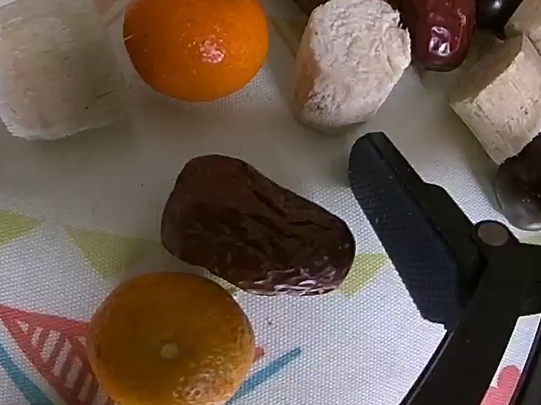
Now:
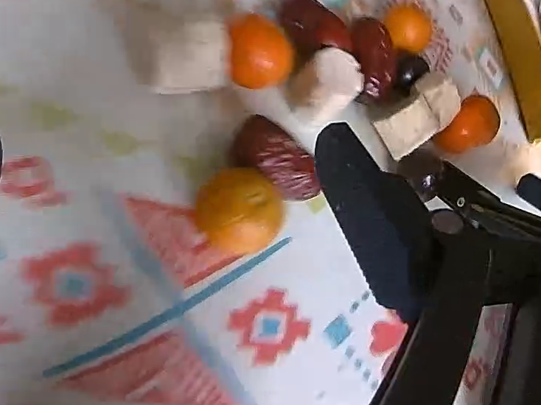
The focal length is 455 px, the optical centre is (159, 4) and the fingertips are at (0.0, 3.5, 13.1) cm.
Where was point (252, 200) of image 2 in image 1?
[166, 349]
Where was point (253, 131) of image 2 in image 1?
[189, 194]
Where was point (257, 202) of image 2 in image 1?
[173, 355]
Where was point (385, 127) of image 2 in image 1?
[473, 114]
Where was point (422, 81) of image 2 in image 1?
[522, 11]
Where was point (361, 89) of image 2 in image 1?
[412, 55]
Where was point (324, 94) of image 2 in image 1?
[337, 85]
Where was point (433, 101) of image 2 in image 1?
out of view
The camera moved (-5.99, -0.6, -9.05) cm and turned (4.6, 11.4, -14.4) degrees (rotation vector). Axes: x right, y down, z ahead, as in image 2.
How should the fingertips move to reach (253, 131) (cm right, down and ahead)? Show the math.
Same point in image 1: (189, 194)
Lens distortion: large, but it has little effect on this depth
Without the rotation = (189, 194) rotated by (-4.6, -11.4, 14.4) degrees = (42, 232)
Parallax in x = 42 - 253 = -211 px
Pixels from centre = 42 - 159 = -117 px
Depth = (focal length * move right - pixels from centre * move ahead) / parallax = (455 * (-5.99) - (-117) * (-9.05)) / (-211) = (-2725.45 - 1058.85) / (-211) = -3784.3 / (-211) = 17.9 cm
Right of the camera ~ 3.9 cm
Down from the camera ~ 5.3 cm
Offset = (right, down, depth) - fingertips = (3.9, 5.3, 17.9) - (0.0, 3.5, 13.1) = (3.9, 1.8, 4.8) cm
Would closing now pinch that exact spot? no
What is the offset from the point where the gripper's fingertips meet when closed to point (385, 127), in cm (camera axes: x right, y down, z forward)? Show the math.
Same point in image 1: (473, 114)
Lens distortion: large, but it has little effect on this depth
Without the rotation = (473, 114) rotated by (-4.6, -11.4, 14.4) degrees = (324, 199)
Parallax in y = 199 - 127 = 72 px
Pixels from centre = 199 - 4 = 195 px
Depth = (focal length * move down - pixels from centre * move ahead) / parallax = (455 * (-0.6) - 195 * (-9.05)) / 72 = (-273 - (-1764.75)) / 72 = 1491.75 / 72 = 20.7 cm
Right of the camera ~ 11.7 cm
Down from the camera ~ 6.4 cm
Offset = (right, down, depth) - fingertips = (11.7, 6.4, 20.7) - (0.0, 3.5, 13.1) = (11.7, 2.9, 7.6) cm
Would closing now pinch that exact spot? no
